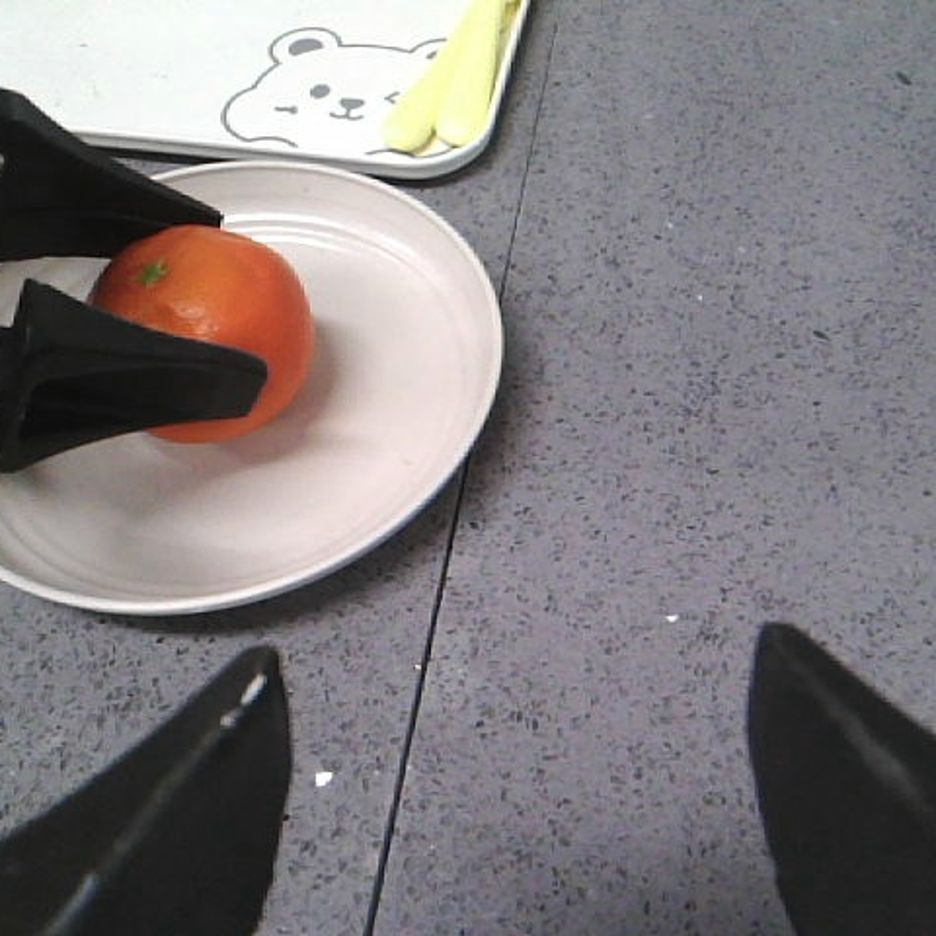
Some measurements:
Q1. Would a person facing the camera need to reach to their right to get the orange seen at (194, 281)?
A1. yes

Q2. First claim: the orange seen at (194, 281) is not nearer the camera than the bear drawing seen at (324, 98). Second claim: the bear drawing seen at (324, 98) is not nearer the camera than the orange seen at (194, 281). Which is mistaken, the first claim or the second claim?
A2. the first claim

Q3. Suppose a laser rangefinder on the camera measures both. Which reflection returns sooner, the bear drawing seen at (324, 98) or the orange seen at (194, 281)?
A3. the orange

